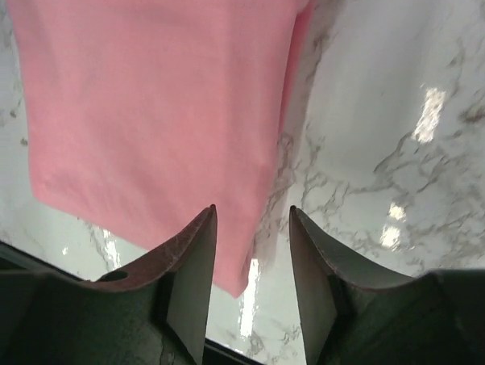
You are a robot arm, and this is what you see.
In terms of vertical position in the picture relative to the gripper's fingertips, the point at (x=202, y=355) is further down.
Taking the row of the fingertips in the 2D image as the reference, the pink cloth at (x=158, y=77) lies above it.
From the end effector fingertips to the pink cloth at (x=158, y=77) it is 10 cm.
